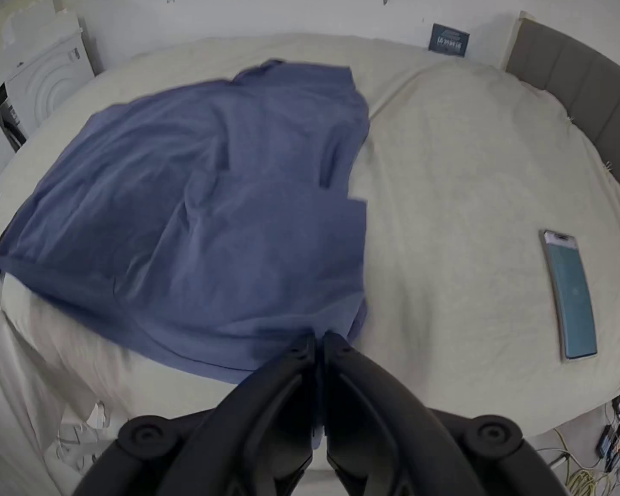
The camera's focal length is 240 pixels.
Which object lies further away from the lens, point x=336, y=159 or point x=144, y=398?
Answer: point x=336, y=159
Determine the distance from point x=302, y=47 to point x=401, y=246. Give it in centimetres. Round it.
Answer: 65
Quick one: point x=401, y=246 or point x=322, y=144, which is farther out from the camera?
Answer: point x=322, y=144
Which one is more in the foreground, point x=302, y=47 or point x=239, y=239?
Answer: point x=239, y=239
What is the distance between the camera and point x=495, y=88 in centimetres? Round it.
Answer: 42
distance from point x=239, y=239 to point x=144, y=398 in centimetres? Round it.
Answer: 16
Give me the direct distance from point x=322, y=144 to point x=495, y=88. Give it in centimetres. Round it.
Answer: 60
